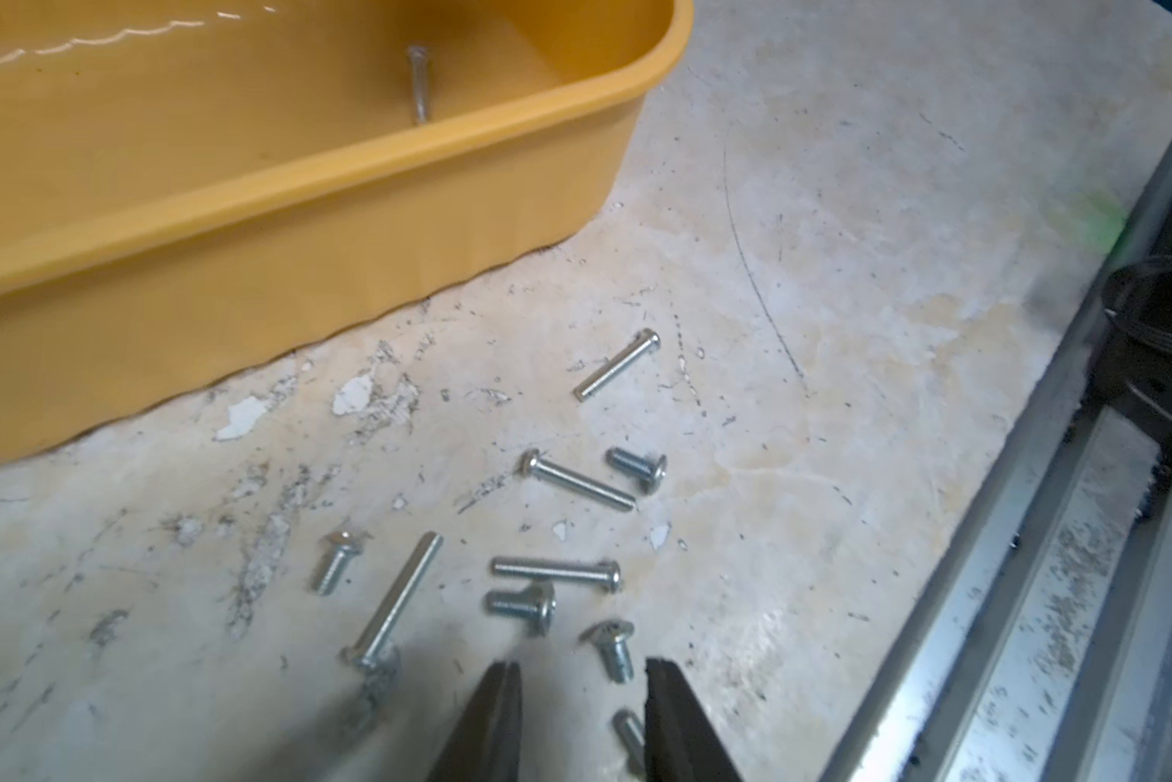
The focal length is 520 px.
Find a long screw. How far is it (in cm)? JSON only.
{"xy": [606, 574], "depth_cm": 14.0}
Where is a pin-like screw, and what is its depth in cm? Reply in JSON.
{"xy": [533, 604], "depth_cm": 13.4}
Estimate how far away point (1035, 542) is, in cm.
17.0
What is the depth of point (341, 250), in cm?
12.2
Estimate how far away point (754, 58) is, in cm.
25.8
